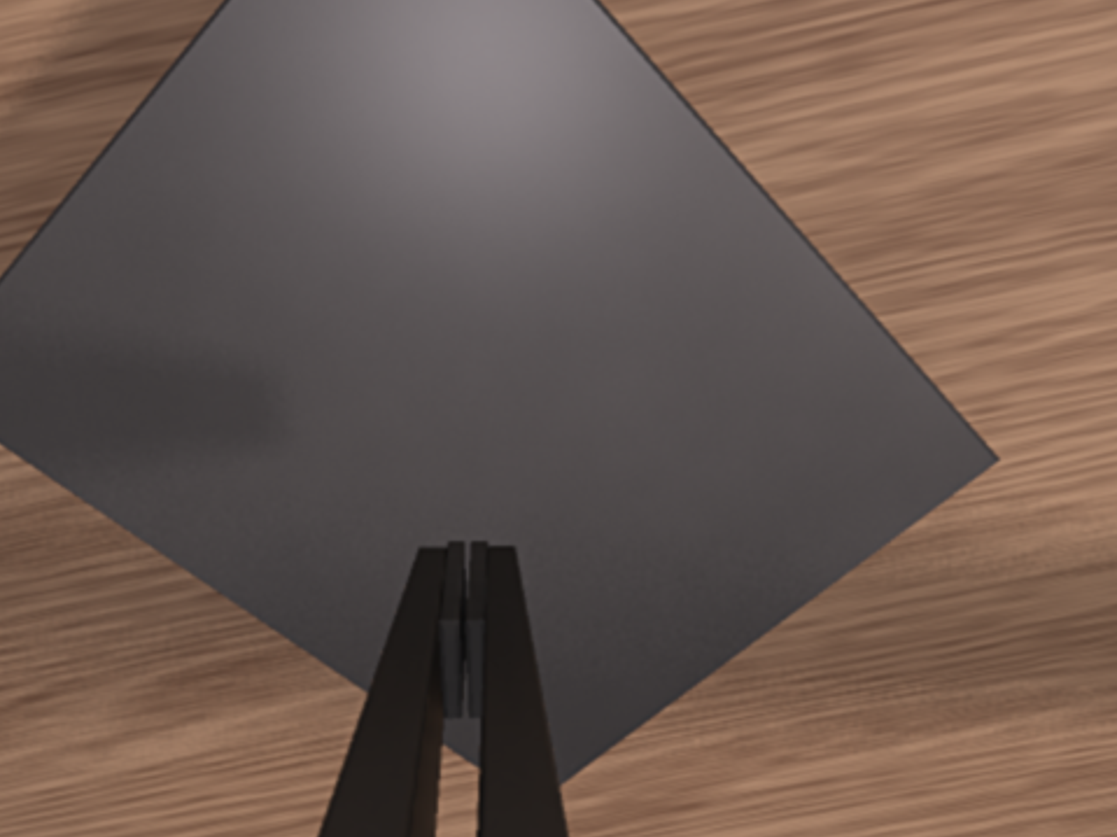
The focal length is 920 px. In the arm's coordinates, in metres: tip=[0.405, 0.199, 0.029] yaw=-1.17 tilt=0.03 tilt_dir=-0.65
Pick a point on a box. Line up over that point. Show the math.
Box: at (453, 318)
Going straight down, the gripper lands at: (473, 415)
Offset right in the picture ≈ -0.003 m
Offset up in the picture ≈ 0.019 m
Picture right, in the arm's axes = (cos(yaw), sin(yaw)) = (cos(-1.17), sin(-1.17)) = (0.390, -0.921)
Picture up, in the arm's axes = (-sin(yaw), cos(yaw)) = (0.921, 0.390)
Move = offset right × picture right + offset up × picture up = -0.003 × (0.390, -0.921) + 0.019 × (0.921, 0.390) = (0.016, 0.010) m
New position = tip + move = (0.405, 0.199) + (0.016, 0.010) = (0.421, 0.209) m
Length of the move = √(0.016² + 0.010²) = 0.019 m
Lined up to begin with (within 0.02 m)? 0.019 < 0.02, so yes
